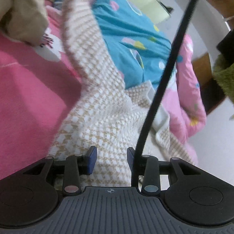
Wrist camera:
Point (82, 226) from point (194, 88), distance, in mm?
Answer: 903
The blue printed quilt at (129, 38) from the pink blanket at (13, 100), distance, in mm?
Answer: 576
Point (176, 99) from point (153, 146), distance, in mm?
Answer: 353
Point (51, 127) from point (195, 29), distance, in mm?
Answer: 2781
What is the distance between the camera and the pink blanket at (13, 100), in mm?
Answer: 106
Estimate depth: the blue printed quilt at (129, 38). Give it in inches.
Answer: 21.2
